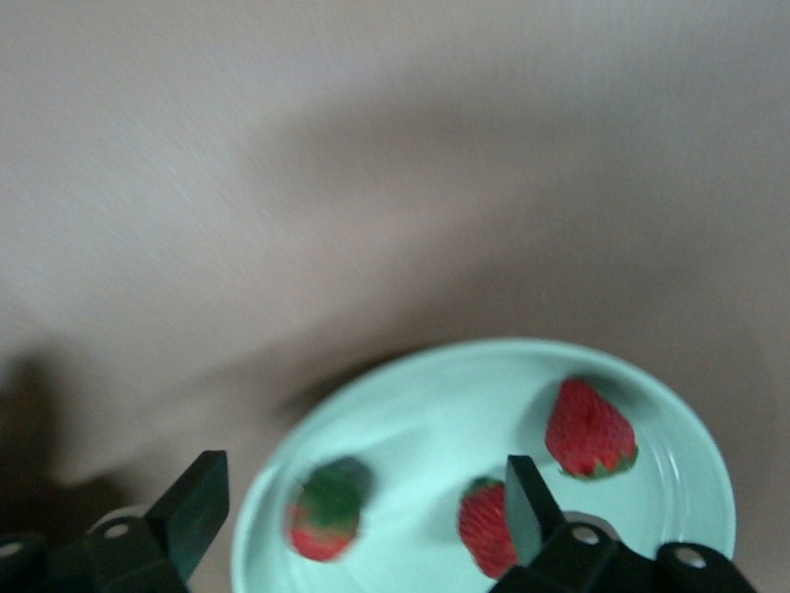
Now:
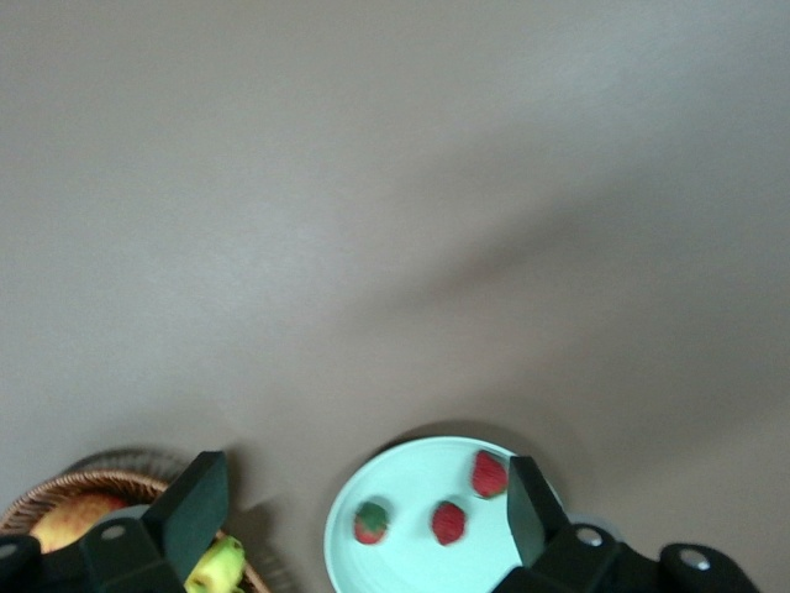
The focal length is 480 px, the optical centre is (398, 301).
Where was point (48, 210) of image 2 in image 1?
out of view
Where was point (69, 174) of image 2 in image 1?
out of view
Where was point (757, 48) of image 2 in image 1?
out of view
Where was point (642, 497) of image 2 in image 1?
out of view
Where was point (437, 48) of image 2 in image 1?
out of view
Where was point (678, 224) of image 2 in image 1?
out of view
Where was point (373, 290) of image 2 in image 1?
out of view
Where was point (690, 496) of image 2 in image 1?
out of view
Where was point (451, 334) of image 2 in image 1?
[543, 105]
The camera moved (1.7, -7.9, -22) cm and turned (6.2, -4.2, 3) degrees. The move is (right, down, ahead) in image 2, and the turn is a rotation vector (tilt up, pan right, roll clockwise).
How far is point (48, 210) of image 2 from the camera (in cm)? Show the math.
In image 1: out of view, so can't triangulate
Estimated depth ≈ 37.0 cm
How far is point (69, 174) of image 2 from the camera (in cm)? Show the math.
In image 1: out of view, so can't triangulate
Estimated depth ≈ 36.5 cm
